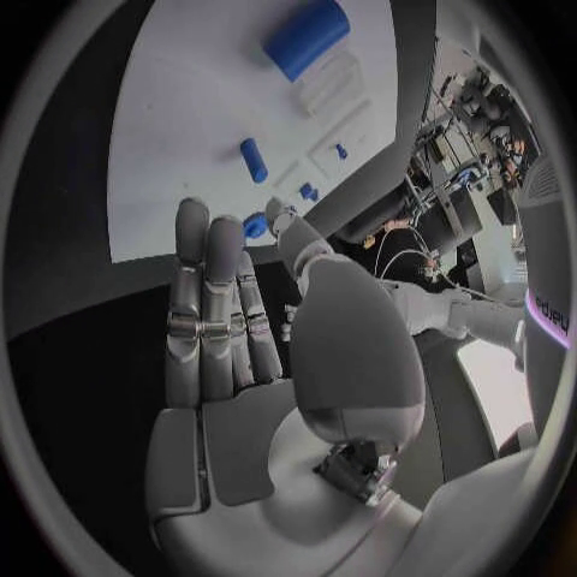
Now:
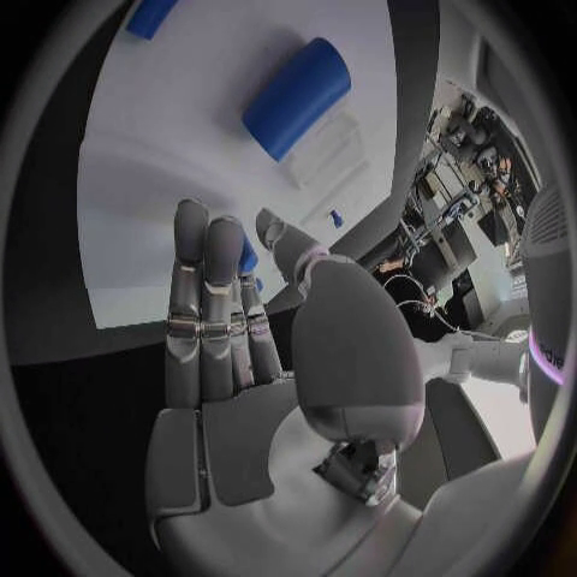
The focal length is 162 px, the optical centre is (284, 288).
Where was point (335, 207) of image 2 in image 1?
[341, 141]
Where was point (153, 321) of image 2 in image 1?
[168, 254]
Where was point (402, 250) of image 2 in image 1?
[408, 211]
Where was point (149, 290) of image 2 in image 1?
[166, 213]
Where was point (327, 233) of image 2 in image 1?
[333, 168]
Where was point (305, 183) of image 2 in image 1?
[313, 112]
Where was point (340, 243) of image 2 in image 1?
[347, 183]
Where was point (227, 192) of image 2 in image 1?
[246, 113]
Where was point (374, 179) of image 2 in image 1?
[377, 119]
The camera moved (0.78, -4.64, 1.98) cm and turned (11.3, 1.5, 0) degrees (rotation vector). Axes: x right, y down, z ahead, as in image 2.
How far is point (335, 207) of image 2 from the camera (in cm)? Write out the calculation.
In image 1: (341, 141)
Lens distortion: too large to triangulate
Depth ≈ 22.5 cm
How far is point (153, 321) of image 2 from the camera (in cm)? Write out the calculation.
In image 1: (168, 254)
Lens distortion: too large to triangulate
Depth ≈ 21.7 cm
